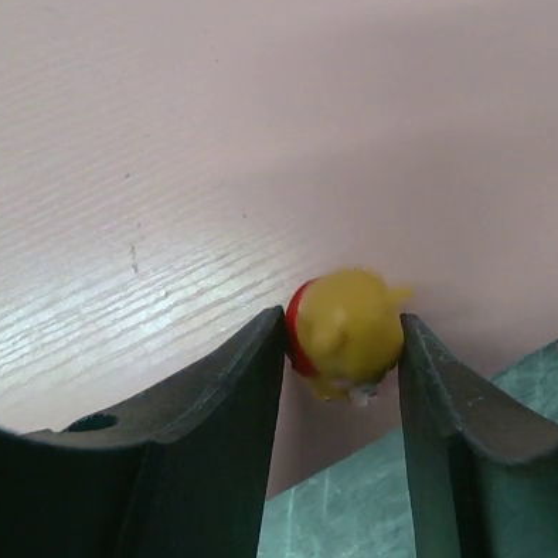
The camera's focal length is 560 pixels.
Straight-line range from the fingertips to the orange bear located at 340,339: 2.2 centimeters.
